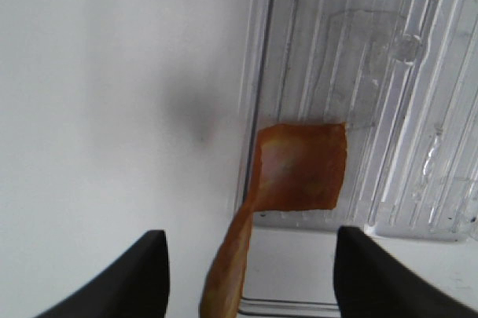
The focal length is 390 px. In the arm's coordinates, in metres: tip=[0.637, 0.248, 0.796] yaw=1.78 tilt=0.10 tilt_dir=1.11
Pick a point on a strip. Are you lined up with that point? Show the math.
Strip: pixel (299, 167)
Spot straight below the gripper: (237, 163)
Error right in the picture ≈ 0.028 m
Error up in the picture ≈ 0.001 m
Picture right, in the arm's axes = (cos(yaw), sin(yaw)) = (cos(1.78), sin(1.78)) = (-0.208, 0.978)
Picture up, in the arm's axes = (-sin(yaw), cos(yaw)) = (-0.978, -0.208)
Move = error right × picture right + error up × picture up = 0.028 × (-0.208, 0.978) + 0.001 × (-0.978, -0.208) = (-0.007, 0.027) m
Goal = tip + move = (0.637, 0.248) + (-0.007, 0.027) = (0.630, 0.275) m
Length of the move = √((-0.007)² + 0.027²) = 0.028 m
Lined up (within 0.02 m)? 0.028 ≥ 0.02, so no
